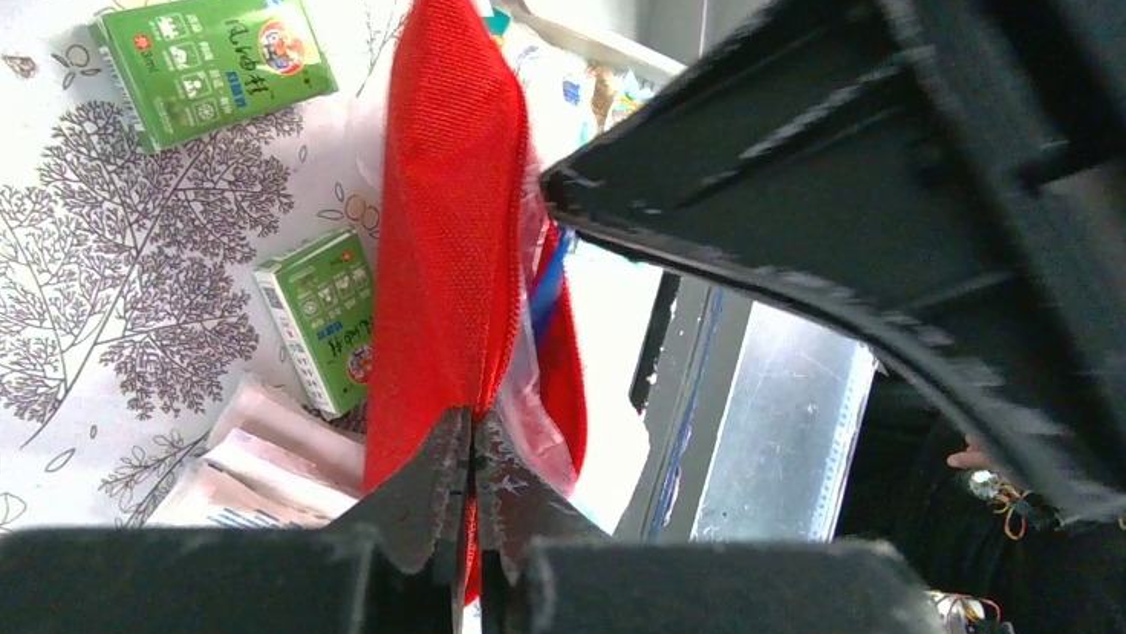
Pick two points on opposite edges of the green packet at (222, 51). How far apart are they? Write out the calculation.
True size: about 5.8 cm
Edge pixels: (117, 87), (307, 23)
Size in the image = sqrt((307 - 117)^2 + (87 - 23)^2) = 200 px
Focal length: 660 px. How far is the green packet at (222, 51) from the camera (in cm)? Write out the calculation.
Distance from the camera = focal length * true size / size in the image = 660 * 5.8 / 200 = 19.1 cm
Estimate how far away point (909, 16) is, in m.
0.107
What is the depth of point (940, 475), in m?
0.845
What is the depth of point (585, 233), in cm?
15.7
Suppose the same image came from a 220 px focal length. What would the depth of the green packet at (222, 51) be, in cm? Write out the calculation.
Distance from the camera = focal length * true size / size in the image = 220 * 5.8 / 200 = 6.4 cm
